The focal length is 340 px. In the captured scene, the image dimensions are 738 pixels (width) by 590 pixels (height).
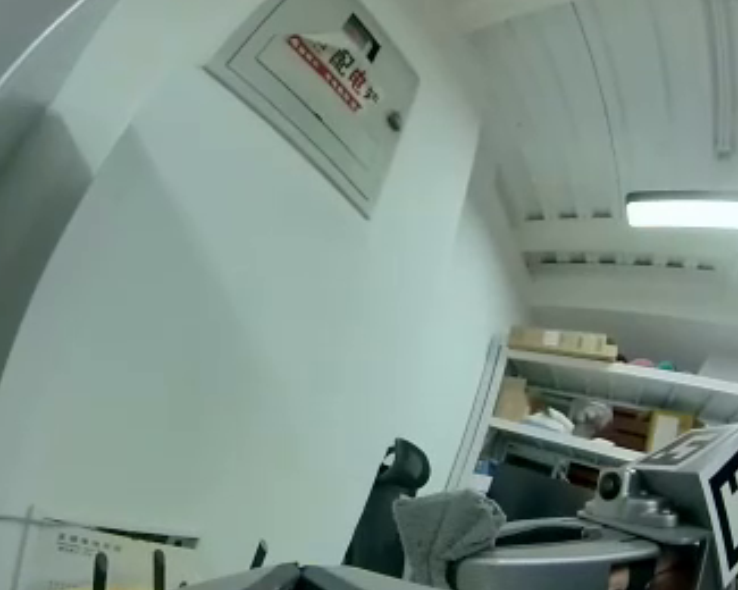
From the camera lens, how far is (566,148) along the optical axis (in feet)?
6.79

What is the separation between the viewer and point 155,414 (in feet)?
1.51

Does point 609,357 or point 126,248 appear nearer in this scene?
point 126,248

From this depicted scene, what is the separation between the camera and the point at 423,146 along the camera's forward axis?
110.0 cm

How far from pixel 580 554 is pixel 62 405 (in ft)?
1.94

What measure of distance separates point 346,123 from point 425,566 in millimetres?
878

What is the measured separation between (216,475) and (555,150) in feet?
8.16

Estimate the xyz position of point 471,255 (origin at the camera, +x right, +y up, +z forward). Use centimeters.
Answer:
(56.3, 22.9, 196.1)

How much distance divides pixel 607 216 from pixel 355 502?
2648 millimetres

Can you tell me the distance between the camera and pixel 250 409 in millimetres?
601

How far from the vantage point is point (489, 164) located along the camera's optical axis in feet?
7.30

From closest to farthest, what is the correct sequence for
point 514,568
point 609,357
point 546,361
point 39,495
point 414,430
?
1. point 514,568
2. point 39,495
3. point 414,430
4. point 609,357
5. point 546,361

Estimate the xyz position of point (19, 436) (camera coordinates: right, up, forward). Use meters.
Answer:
(-0.481, -0.164, 0.297)

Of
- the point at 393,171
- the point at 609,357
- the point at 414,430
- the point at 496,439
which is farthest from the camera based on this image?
the point at 496,439

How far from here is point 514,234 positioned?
260.7 cm

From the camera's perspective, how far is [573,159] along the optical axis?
2120 mm

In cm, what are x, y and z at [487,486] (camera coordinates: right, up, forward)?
(69.0, -101.1, 167.1)

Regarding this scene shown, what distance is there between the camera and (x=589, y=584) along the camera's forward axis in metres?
0.11

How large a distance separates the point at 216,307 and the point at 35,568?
1.778 ft

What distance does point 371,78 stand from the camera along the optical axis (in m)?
0.91

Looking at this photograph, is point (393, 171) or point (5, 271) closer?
point (5, 271)

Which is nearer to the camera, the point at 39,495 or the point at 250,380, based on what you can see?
the point at 39,495

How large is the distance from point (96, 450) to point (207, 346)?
254 millimetres
